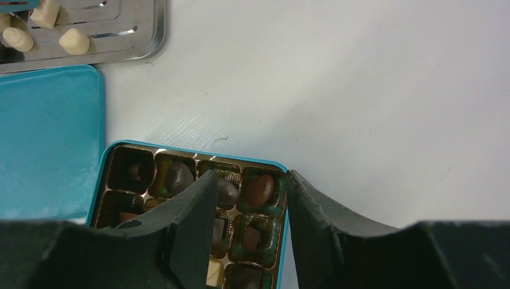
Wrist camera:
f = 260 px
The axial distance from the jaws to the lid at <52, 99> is 0.169 meters.
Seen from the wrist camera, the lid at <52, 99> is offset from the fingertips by 0.253 meters left.
